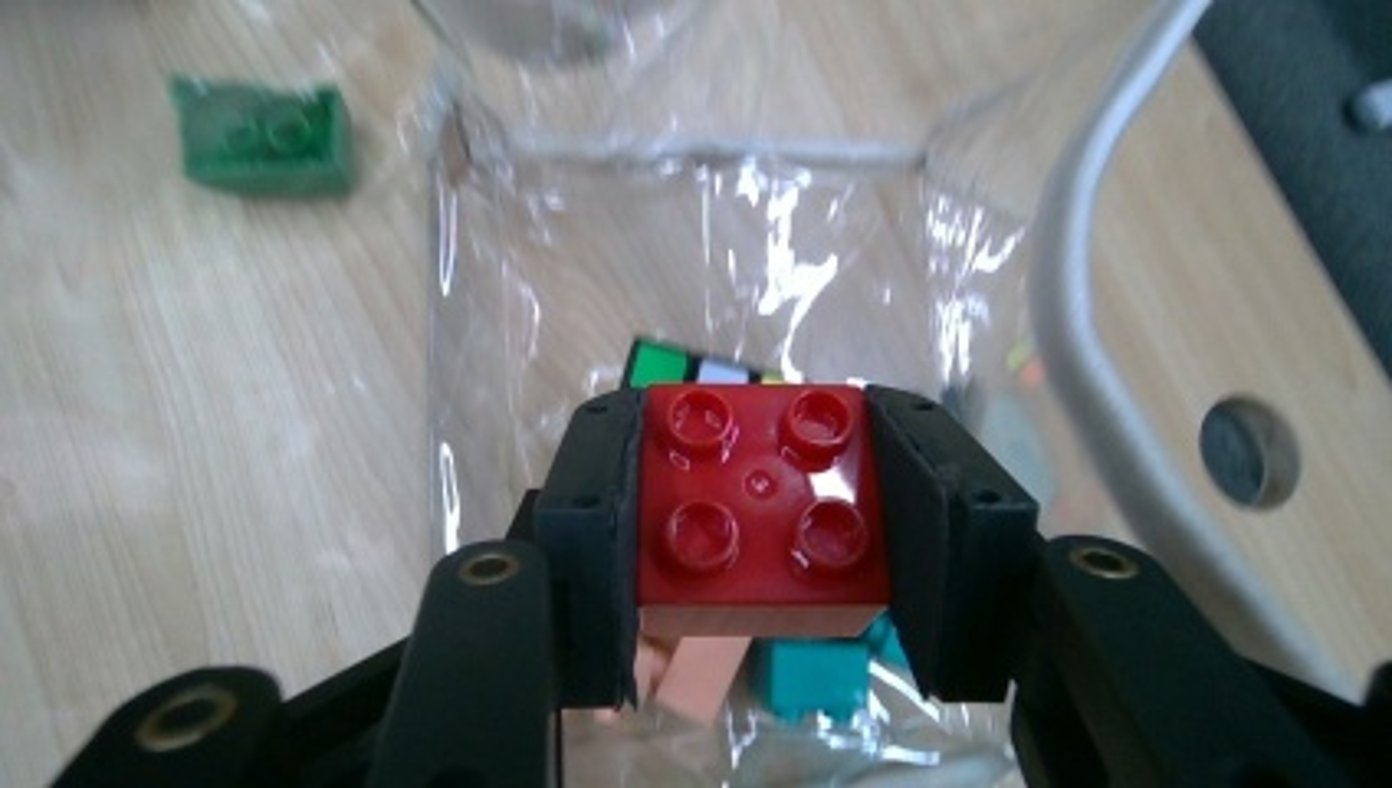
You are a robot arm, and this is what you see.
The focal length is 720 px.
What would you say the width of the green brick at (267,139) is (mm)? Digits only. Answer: 34
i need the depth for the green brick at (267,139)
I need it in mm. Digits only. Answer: 233
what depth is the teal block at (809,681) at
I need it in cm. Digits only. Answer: 22.1
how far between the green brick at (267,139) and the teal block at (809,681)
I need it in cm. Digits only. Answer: 24.7
